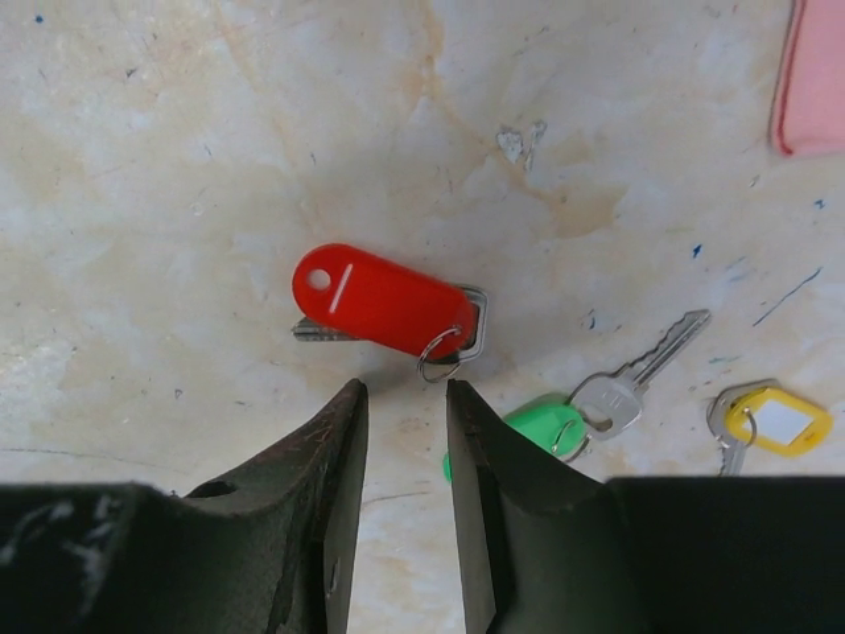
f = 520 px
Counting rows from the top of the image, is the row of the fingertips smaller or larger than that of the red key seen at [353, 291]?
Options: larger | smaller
larger
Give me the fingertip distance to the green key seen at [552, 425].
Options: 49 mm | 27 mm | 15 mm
49 mm
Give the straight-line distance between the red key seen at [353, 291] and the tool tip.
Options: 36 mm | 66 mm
36 mm
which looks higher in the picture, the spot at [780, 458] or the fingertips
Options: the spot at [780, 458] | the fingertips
the fingertips
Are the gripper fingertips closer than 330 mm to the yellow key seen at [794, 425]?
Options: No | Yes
Yes
